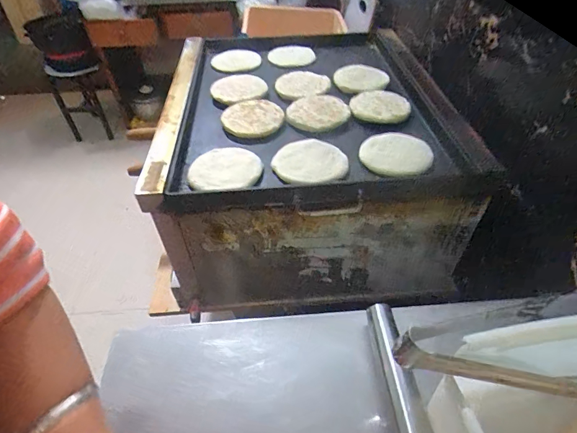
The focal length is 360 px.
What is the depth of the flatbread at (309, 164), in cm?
65.1
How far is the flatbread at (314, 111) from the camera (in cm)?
76.3
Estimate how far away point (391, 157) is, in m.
0.65
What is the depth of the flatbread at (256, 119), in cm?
75.1
